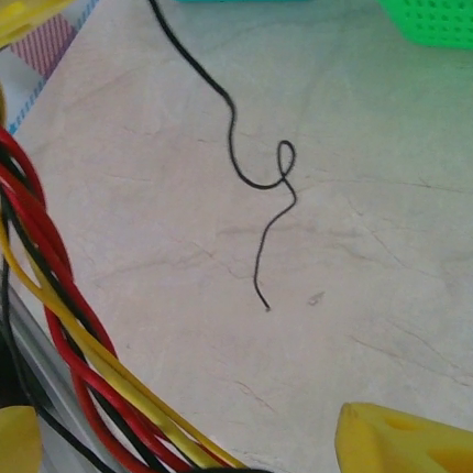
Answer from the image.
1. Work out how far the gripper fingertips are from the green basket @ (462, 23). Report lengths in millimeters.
Approximately 258 mm.
